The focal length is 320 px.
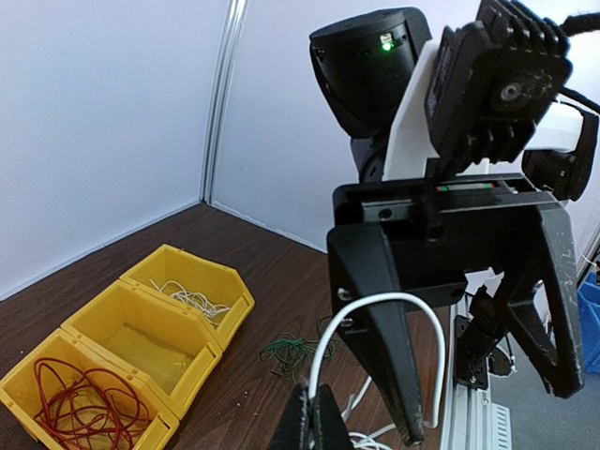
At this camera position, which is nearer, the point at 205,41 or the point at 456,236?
the point at 456,236

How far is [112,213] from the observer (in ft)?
1.963

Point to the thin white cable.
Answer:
(375, 298)

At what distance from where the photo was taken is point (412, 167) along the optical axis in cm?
13.3

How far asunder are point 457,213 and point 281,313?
17.99 inches

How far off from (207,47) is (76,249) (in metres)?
0.562

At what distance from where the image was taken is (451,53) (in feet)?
0.231

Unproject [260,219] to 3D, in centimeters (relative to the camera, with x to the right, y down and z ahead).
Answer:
(-13.3, -4.1, 86.8)

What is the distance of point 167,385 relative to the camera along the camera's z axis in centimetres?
35.1

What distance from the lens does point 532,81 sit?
2.66 inches

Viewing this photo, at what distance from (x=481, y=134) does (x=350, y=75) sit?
0.301 ft

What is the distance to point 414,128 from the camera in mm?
118

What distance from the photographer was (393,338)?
95 mm

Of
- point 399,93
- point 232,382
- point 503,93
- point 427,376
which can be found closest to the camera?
point 503,93

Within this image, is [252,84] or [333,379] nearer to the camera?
[333,379]

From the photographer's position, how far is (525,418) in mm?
388

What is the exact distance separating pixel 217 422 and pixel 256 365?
0.112m

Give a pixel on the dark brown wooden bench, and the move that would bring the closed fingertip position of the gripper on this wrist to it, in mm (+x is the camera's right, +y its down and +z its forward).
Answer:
(263, 272), offset (-91, 23, 539)

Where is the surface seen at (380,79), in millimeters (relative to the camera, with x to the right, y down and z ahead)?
(39, -84, 153)
